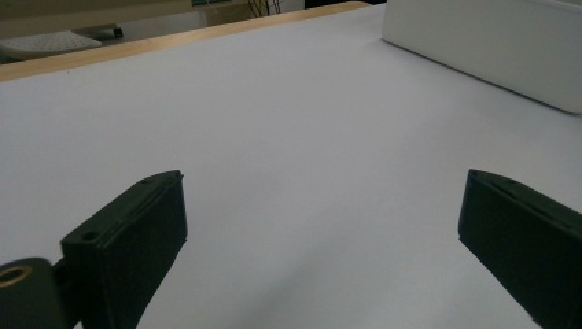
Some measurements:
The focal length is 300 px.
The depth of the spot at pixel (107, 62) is 32.9 cm.
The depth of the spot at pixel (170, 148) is 23.1 cm.
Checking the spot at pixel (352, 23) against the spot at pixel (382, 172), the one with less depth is the spot at pixel (382, 172).
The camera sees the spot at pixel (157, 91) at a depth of 29.2 cm.
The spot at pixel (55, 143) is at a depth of 22.6 cm.
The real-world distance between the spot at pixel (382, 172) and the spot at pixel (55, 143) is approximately 25.1 cm.
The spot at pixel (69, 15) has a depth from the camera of 112.8 cm.
